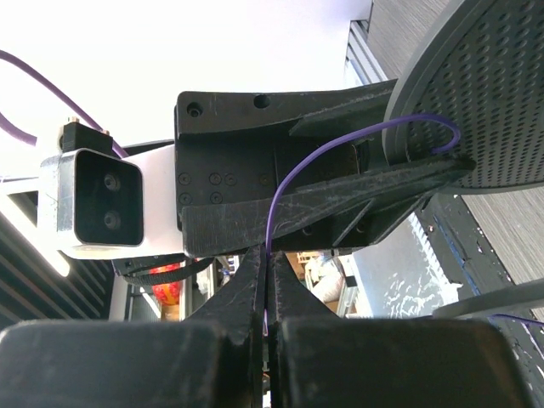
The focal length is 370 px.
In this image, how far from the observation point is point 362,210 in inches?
6.43

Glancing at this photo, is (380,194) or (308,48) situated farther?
(308,48)

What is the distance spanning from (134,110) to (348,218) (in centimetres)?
73.6

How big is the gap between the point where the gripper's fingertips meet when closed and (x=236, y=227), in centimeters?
2.2

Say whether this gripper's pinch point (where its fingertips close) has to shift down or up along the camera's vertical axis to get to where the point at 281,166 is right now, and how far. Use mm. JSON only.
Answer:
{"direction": "up", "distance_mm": 39}

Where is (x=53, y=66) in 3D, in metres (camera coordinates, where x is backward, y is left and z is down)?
(-0.694, 0.413, -0.259)

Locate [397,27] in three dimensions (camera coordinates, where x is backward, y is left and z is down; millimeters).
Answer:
(-525, -180, -253)

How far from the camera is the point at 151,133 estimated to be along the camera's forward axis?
84.7 centimetres

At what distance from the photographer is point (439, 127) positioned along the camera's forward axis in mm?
121

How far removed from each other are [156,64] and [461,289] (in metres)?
0.656

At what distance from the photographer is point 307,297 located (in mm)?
90

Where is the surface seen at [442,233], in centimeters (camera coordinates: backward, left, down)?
(-46.6, -21.8, 3.8)

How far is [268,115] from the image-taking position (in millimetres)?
169

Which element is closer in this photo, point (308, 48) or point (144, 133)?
point (308, 48)

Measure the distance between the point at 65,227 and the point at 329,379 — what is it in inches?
5.77

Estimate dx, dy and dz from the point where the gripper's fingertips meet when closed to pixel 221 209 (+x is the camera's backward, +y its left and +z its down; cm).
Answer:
(-1.6, 2.1, -1.7)

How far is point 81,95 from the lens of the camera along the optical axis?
0.750 meters

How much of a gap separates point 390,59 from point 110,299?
3774mm

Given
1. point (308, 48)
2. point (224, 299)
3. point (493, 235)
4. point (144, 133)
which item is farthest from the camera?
point (144, 133)

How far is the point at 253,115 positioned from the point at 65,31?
2.141 feet

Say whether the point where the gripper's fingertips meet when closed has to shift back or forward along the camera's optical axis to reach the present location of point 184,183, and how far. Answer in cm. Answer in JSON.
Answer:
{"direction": "forward", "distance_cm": 2.9}

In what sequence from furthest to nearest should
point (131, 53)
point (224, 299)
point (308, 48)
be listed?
point (308, 48) > point (131, 53) > point (224, 299)

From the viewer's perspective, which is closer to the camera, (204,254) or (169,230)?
(204,254)

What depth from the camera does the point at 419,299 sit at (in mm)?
560

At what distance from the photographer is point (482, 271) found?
39.9 centimetres

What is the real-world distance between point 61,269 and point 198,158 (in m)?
3.369

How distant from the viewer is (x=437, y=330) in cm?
3.3
